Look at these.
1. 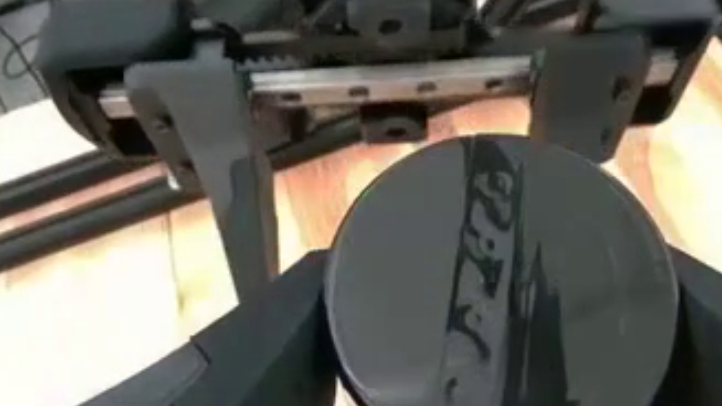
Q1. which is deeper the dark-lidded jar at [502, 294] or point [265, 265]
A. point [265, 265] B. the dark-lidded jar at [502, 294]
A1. A

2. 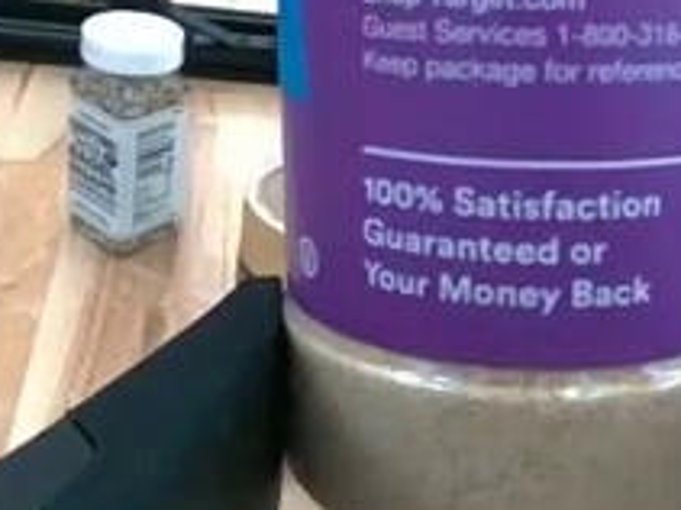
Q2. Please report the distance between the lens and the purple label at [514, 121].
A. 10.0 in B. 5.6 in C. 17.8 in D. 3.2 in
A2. D

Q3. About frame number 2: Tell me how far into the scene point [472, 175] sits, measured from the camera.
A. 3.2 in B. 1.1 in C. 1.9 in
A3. A

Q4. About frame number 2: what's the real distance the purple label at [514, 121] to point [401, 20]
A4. 0.5 in

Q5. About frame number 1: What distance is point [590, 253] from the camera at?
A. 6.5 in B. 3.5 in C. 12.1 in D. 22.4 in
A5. B

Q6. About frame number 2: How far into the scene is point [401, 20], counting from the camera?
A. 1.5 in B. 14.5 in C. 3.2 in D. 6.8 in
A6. C

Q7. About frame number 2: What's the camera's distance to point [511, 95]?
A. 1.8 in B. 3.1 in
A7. B

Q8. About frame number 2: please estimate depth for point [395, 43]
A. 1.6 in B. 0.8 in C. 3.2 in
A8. C

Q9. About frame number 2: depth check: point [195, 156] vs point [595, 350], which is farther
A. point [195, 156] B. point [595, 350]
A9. A

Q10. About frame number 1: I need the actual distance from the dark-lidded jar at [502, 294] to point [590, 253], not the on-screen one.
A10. 0.5 in

